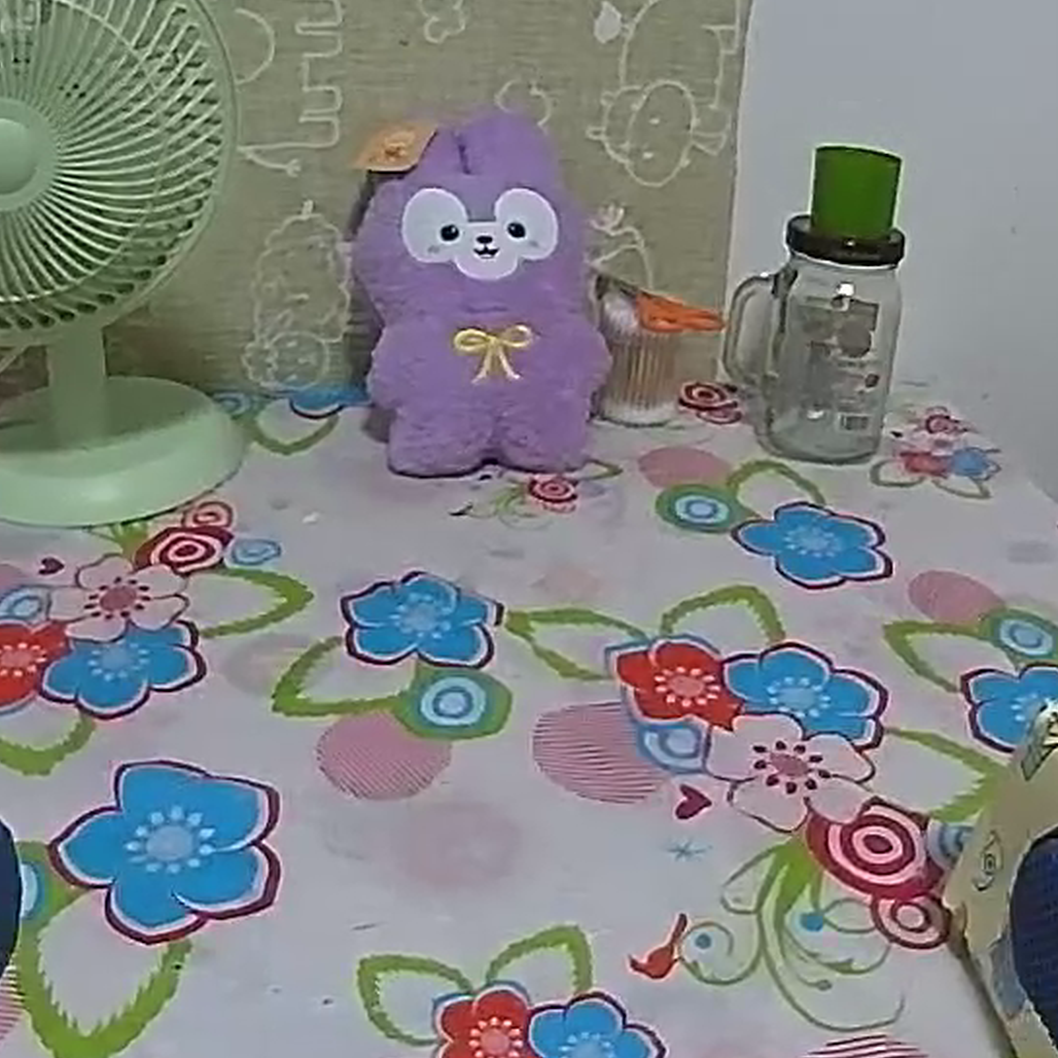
- Where the green desk fan is the reference, is the green patterned board located at (498, 86) right or left of it in the photo?
- right
- In the wrist camera image, does the purple plush toy need to be moved right or left to be at the green lid?
- right
- Using the green patterned board located at (498, 86) as the anchor, which vertical direction in the image is the small cup? Answer up or down.
- down
- If the robot picked up the small cup, would it need to carry it left or right to reach the green desk fan?
- left
- Does the purple plush toy measure over 20 cm across? (Y/N)
- N
- Which vertical direction in the image is the small cup from the green lid? Answer up or down.
- down
- Which way does the green patterned board located at (498, 86) need to move relative to the camera to reach the green desk fan, farther or closer?
- closer
